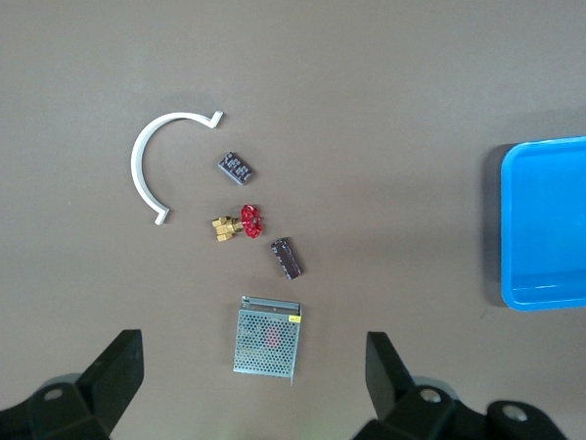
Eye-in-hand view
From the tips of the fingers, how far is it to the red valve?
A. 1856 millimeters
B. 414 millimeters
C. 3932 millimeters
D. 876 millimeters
B
